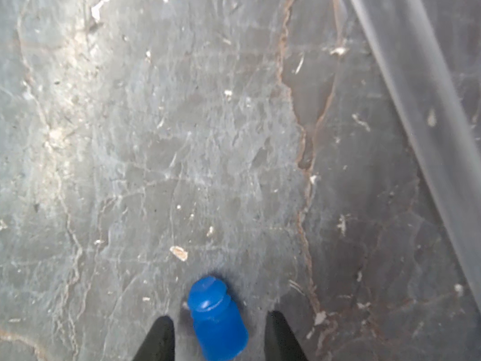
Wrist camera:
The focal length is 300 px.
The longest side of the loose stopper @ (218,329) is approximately 1.1 inches.
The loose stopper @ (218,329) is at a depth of 4.0 inches.
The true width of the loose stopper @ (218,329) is 0.6 inches.
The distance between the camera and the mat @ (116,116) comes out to 3.7 inches.
